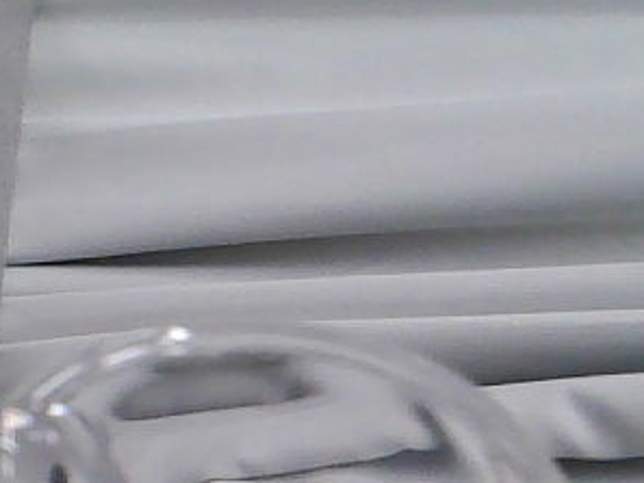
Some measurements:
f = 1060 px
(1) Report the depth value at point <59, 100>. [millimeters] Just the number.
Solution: 720
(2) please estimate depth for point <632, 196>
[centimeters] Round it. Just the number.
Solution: 67
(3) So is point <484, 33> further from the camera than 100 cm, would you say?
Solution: No.
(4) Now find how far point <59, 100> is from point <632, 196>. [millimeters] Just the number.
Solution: 376
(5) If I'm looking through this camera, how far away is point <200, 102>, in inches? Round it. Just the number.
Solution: 28
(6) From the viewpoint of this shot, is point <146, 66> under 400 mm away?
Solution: No.
